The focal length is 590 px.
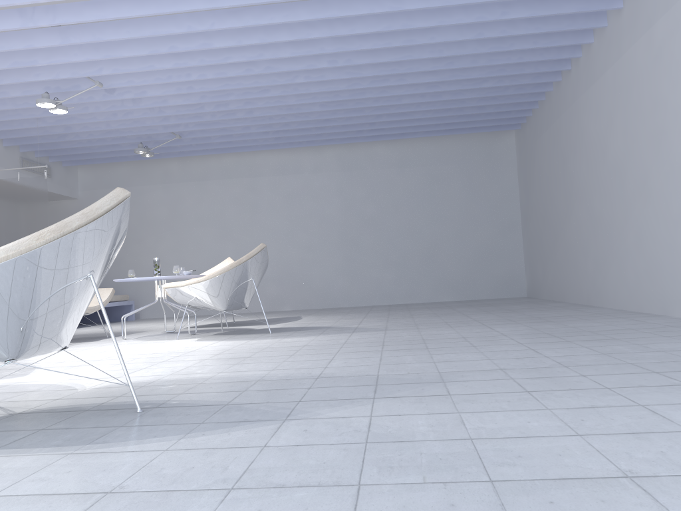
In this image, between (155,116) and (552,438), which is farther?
(155,116)

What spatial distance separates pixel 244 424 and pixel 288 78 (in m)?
4.92

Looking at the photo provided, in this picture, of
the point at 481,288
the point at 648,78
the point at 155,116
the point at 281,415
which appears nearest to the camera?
the point at 281,415

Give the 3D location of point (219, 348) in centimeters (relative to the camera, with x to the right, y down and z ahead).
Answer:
(-80, 62, 389)

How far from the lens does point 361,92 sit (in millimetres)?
6675

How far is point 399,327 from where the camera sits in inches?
188

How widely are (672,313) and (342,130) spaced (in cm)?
499

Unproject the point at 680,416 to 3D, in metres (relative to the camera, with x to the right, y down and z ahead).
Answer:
(0.86, 0.41, 1.49)

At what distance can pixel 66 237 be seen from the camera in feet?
5.84

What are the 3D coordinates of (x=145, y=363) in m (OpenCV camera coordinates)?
(-1.10, 0.61, 3.33)

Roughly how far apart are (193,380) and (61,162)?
782 centimetres

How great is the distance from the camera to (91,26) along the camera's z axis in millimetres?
4774

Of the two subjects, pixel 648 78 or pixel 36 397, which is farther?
pixel 648 78

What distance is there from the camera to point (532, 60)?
583 cm

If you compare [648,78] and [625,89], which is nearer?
[648,78]

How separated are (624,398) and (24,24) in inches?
186

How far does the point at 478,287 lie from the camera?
8.98m

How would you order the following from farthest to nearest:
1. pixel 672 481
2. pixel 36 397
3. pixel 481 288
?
1. pixel 481 288
2. pixel 36 397
3. pixel 672 481

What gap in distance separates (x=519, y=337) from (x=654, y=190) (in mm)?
1828

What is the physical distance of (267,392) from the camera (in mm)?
2190

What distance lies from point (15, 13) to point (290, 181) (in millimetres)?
5167

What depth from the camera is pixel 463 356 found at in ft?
9.30

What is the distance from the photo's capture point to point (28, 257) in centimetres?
169
